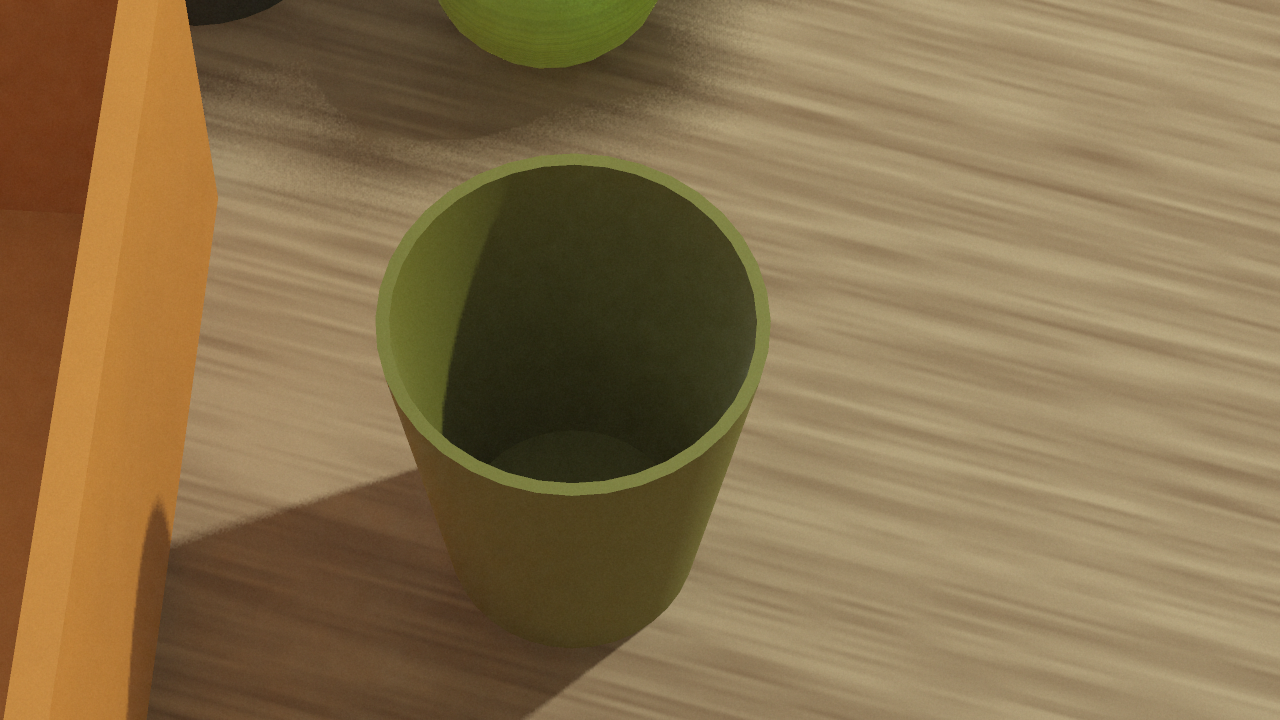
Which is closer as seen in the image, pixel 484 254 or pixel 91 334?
pixel 91 334

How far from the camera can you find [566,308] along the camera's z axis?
808 mm

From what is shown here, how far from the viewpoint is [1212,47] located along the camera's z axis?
0.91 metres

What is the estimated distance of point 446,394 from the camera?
803 mm

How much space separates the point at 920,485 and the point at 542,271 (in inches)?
4.62

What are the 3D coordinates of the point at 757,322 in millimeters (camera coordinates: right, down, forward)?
(26, -8, 746)

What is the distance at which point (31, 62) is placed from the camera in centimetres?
81.8

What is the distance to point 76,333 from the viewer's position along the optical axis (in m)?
0.72

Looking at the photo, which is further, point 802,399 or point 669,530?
point 802,399

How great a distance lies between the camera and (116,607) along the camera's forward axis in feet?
2.49

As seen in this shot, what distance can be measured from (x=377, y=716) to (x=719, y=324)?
0.13 m

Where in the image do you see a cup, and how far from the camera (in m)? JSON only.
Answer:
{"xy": [572, 383], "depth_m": 0.832}

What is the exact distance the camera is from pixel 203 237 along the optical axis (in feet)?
2.83

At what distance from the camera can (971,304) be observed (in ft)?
2.86

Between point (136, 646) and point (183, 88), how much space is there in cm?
13.3

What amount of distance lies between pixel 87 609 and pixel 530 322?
0.463 ft

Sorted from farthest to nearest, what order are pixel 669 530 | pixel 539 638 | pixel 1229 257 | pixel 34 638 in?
pixel 1229 257
pixel 539 638
pixel 669 530
pixel 34 638

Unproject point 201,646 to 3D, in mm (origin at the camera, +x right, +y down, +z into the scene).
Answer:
(-105, 69, 821)
